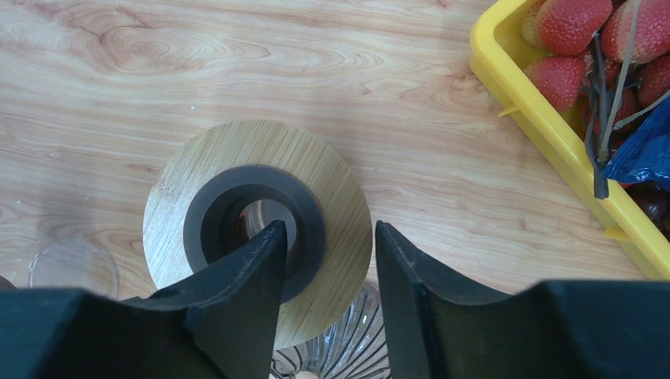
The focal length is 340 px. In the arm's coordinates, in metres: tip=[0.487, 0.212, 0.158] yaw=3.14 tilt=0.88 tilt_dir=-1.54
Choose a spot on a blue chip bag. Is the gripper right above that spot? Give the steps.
Blue chip bag: pixel (638, 165)
Where the gripper would land: (318, 228)
Offset right in the image: about 0.169 m
Offset up in the image: about 0.029 m
Image right, in the arm's axes = (cos(yaw), sin(yaw)) = (cos(3.14), sin(3.14)) = (-1.000, 0.002)
Image up, in the arm's axes = (-sin(yaw), cos(yaw)) = (-0.002, -1.000)
Move = offset right * image right + offset up * image up = 0.169 * (-1.000, 0.002) + 0.029 * (-0.002, -1.000) = (-0.169, -0.029) m
Target = tip + move = (0.487, 0.212) + (-0.169, -0.029) = (0.318, 0.183) m
Length of the move = sqrt((-0.169)^2 + (-0.029)^2) = 0.171 m
Lined up (within 0.02 m)? 0.171 >= 0.02, so no
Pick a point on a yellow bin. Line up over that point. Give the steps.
Yellow bin: pixel (501, 29)
Where the gripper would land: (318, 228)
Offset right in the image: about 0.118 m
Offset up in the image: about 0.125 m
Image right, in the arm's axes = (cos(yaw), sin(yaw)) = (cos(3.14), sin(3.14)) = (-1.000, 0.002)
Image up, in the arm's axes = (-sin(yaw), cos(yaw)) = (-0.002, -1.000)
Move = offset right * image right + offset up * image up = 0.118 * (-1.000, 0.002) + 0.125 * (-0.002, -1.000) = (-0.118, -0.125) m
Target = tip + move = (0.487, 0.212) + (-0.118, -0.125) = (0.369, 0.087) m
Length of the move = sqrt((-0.118)^2 + (-0.125)^2) = 0.172 m
Lined up to begin with (within 0.02 m)? 0.172 >= 0.02, so no
